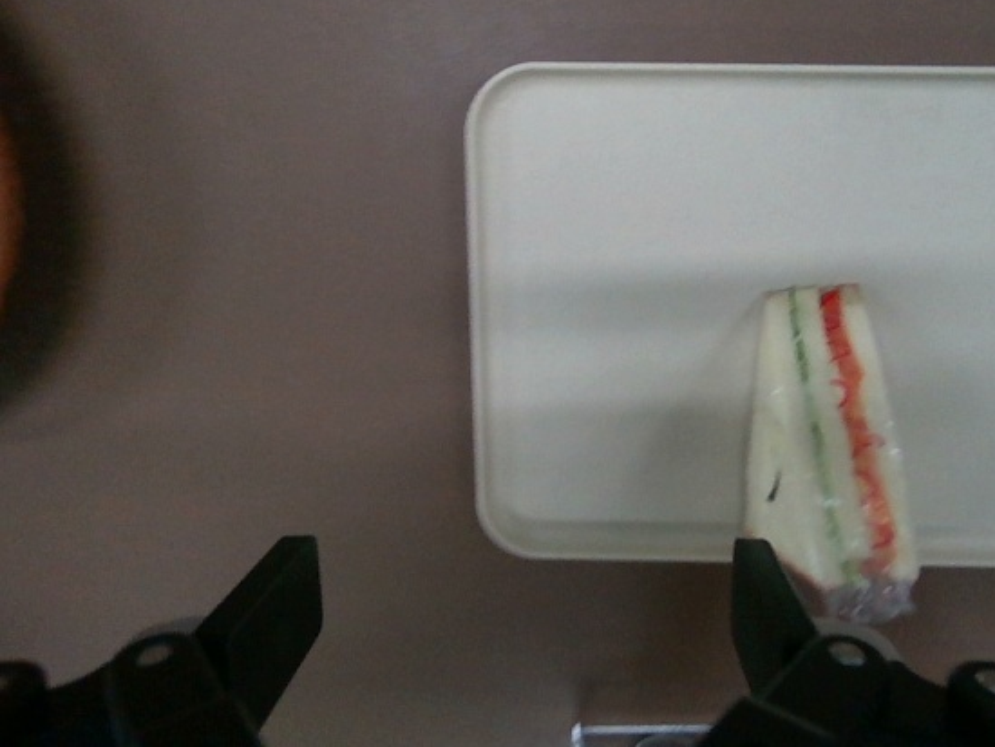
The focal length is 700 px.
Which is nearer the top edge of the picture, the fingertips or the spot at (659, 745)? The fingertips are nearer the top of the picture than the spot at (659, 745).
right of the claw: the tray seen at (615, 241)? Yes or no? Yes
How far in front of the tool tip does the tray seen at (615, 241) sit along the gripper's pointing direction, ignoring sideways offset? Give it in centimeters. Still 21.1 cm.
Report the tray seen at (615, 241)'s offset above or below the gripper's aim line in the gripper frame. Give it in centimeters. Move the gripper 6.0 cm up.
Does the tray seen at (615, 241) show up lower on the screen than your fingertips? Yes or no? No.
